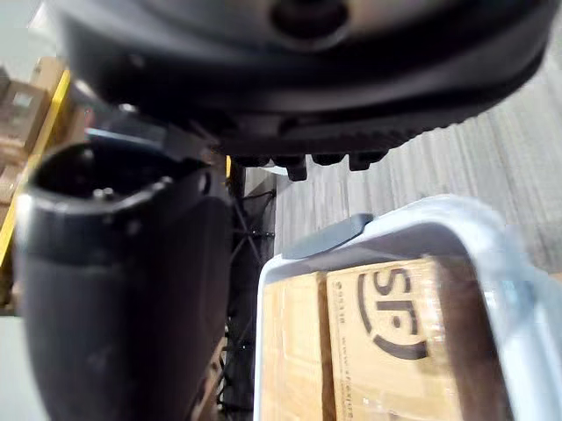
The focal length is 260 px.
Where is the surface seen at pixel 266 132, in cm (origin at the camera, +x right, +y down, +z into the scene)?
(-0.5, -2.0, 6.1)

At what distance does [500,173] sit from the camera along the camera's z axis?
0.66 m

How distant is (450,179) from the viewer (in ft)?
2.54

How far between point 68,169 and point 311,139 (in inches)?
1.97

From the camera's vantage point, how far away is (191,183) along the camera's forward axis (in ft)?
0.18

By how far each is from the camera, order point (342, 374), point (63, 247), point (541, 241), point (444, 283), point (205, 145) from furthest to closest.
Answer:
point (541, 241) > point (342, 374) > point (444, 283) > point (205, 145) > point (63, 247)

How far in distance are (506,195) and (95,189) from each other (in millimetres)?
831

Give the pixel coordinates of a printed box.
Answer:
[391,337]

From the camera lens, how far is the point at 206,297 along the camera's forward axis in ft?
0.21

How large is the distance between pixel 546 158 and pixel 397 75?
0.78 m

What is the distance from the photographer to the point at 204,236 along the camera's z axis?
0.198 feet

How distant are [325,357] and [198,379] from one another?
282mm

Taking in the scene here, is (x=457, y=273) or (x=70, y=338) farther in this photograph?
(x=457, y=273)

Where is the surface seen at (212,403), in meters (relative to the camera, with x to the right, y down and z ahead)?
(-0.021, 0.052, 0.073)

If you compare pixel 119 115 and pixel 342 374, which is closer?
pixel 119 115

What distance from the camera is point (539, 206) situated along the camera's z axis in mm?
587

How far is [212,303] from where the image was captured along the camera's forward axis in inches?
2.65

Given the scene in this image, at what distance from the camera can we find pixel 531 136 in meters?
0.61
